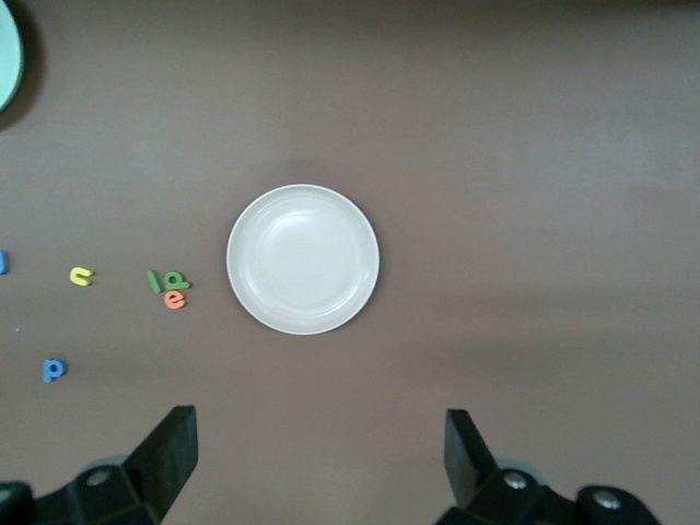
The fingertips would draw even with the plate at (302,252) after a forward move of 417 millimetres.
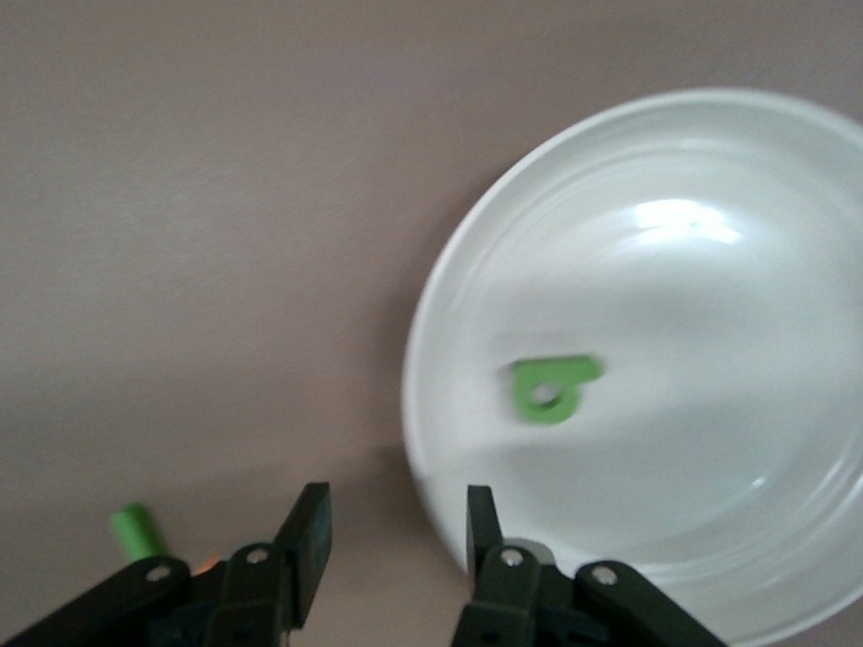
The fingertips would draw even with the plate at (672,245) after a forward move of 35 millimetres.
